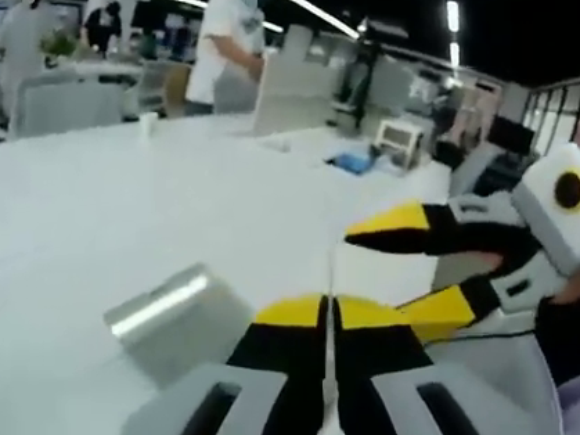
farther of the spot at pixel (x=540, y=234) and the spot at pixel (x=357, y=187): The spot at pixel (x=357, y=187)
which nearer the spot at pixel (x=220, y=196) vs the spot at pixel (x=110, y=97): The spot at pixel (x=220, y=196)
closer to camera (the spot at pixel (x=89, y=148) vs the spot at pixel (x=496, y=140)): The spot at pixel (x=89, y=148)
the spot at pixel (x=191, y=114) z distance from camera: 63 inches
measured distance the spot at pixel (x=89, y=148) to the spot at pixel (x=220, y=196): 19 inches
